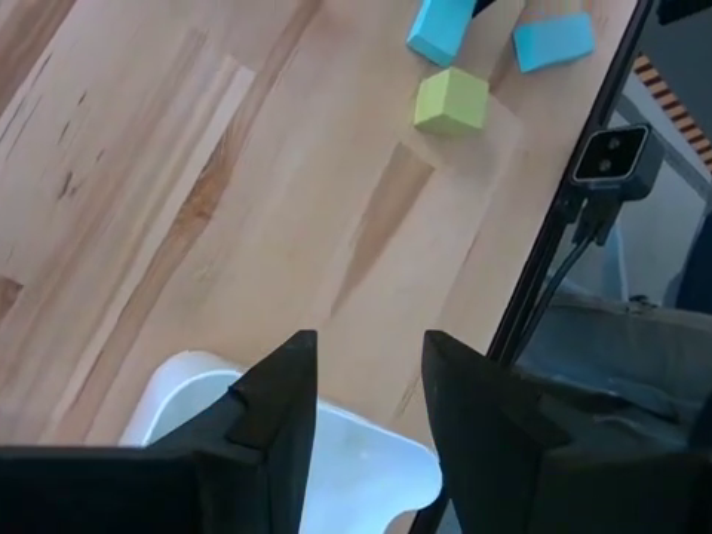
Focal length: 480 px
[request] What's the approach distance from the fingertips to the teal block @ 556,39?
[reply] Something like 27 cm.
[request] Give me the in-plane correction for aiming the gripper at the teal block @ 556,39.
[reply] I'd say 15 cm right and 9 cm up.
